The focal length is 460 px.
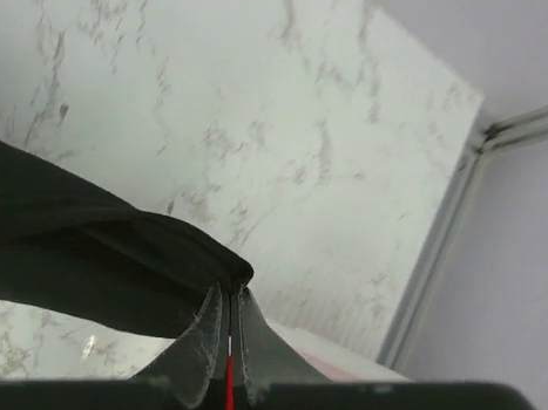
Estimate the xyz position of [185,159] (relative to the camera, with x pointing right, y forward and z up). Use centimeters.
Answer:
(-8.5, 44.3, 4.3)

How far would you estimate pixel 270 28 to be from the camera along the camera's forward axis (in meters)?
0.502

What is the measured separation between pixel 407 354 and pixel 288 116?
31.4 centimetres

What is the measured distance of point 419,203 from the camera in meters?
0.555

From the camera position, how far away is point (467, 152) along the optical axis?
0.622 m

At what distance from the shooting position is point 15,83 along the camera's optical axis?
1.272ft

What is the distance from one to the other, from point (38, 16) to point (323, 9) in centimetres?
30.0

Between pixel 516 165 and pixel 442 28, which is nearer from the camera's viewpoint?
pixel 442 28

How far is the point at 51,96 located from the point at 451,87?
467 millimetres

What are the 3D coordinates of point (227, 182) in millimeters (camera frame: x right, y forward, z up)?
(-47, 457, 22)

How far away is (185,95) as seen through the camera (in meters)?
0.452

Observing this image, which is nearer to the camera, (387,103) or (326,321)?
(326,321)

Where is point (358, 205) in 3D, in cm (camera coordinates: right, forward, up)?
(9.3, 51.9, -0.1)

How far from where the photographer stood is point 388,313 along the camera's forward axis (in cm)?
51.6

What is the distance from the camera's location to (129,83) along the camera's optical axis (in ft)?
1.410

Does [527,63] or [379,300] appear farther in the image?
[527,63]

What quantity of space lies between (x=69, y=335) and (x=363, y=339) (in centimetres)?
30.1

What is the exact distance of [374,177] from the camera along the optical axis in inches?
20.98

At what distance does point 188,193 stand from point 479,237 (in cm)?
37.0

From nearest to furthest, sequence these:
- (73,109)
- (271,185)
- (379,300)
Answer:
(73,109), (271,185), (379,300)

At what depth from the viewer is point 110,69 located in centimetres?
42.4

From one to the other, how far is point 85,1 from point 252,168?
221 mm

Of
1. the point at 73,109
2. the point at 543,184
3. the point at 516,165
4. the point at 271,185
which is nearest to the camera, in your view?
the point at 73,109
